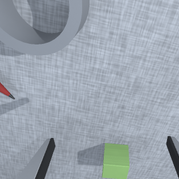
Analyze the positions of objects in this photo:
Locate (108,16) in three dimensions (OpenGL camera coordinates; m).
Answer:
(0.023, 0.084, -0.210)

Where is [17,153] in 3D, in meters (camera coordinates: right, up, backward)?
(-0.135, -0.124, -0.358)

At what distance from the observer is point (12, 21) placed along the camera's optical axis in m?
0.208

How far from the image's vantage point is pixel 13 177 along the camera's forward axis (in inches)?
15.80

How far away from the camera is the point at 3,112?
12.13 inches

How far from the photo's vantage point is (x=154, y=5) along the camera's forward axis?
19.6 cm

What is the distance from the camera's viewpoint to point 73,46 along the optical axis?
0.769 ft

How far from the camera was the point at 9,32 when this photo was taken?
19.1cm

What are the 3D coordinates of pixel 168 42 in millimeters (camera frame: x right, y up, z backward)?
(99, 59, -212)

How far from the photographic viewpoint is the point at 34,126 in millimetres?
316

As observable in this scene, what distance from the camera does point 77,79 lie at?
0.258m

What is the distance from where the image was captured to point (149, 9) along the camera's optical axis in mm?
199
